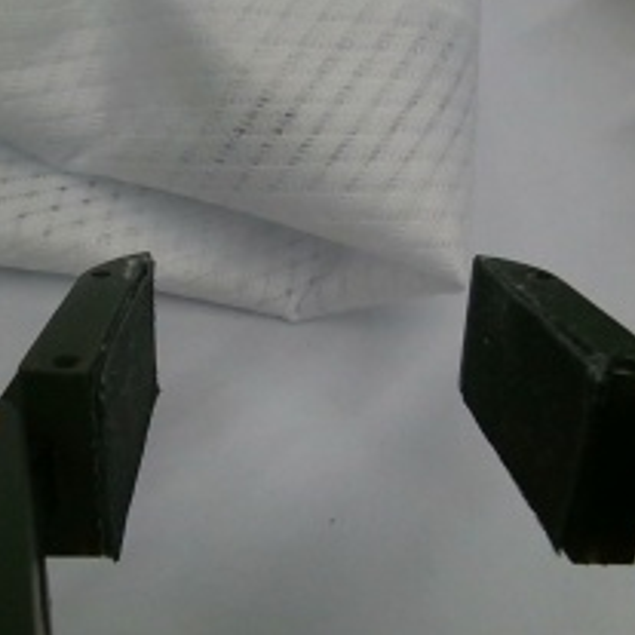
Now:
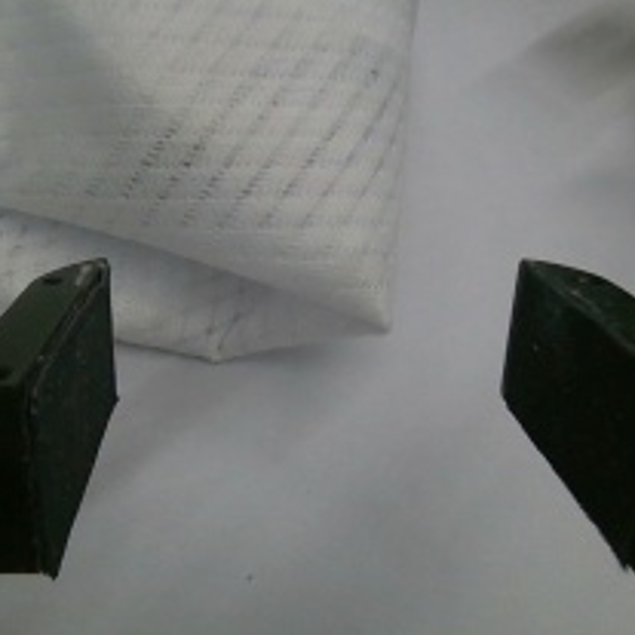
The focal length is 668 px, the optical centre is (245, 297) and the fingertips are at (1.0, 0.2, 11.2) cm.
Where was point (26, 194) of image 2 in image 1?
[121, 162]
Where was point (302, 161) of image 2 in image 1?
[385, 128]
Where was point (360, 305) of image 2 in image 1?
[437, 263]
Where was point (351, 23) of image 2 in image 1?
out of view
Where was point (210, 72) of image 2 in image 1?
[299, 44]
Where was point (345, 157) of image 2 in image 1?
[424, 126]
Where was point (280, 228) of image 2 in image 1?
[365, 191]
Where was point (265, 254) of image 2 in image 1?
[349, 216]
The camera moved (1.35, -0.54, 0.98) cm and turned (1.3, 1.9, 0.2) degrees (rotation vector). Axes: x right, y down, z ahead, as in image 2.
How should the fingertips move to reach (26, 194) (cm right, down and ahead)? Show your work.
Same point in image 1: (121, 162)
Lens distortion: small
With the camera's turn undone = (121, 162) rotated by (-1.3, -1.9, -0.2) degrees = (98, 177)
Disparity in x = 98 - 26 = 72 px
Pixels from centre = 98 - 245 = -147 px
Depth = (focal length · move right - pixels from centre · move ahead) / disparity = (668 · 1.35 - (-147) · 0.98) / 72 = (901.8 - (-144.06)) / 72 = 1045.86 / 72 = 14.5 cm
Right of the camera = (x - centre x) · depth / focal length = (26 - 245) · 14.5 / 668 = -4.8 cm
Down from the camera = (y - centre y) · depth / focal length = (194 - 297) · 14.5 / 668 = -2.2 cm
Offset = (right, down, depth) - fingertips = (-4.8, -2.2, 14.5) - (1.0, 0.2, 11.2) = (-5.8, -2.4, 3.3) cm
Between the fingers? no
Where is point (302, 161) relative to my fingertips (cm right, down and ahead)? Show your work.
Same point in image 1: (385, 128)
Lens distortion: small
With the camera's turn undone = (385, 128) rotated by (-1.3, -1.9, -0.2) degrees = (361, 145)
Disparity in x = 361 - 302 = 59 px
Pixels from centre = 361 - 245 = 116 px
Depth = (focal length · move right - pixels from centre · move ahead) / disparity = (668 · 1.35 - 116 · 0.98) / 59 = (901.8 - 113.68) / 59 = 788.12 / 59 = 13.4 cm
Right of the camera = (x - centre x) · depth / focal length = (302 - 245) · 13.4 / 668 = 1.1 cm
Down from the camera = (y - centre y) · depth / focal length = (161 - 297) · 13.4 / 668 = -2.7 cm
Offset = (right, down, depth) - fingertips = (1.1, -2.7, 13.4) - (1.0, 0.2, 11.2) = (0.1, -2.9, 2.2) cm
Between the fingers? no
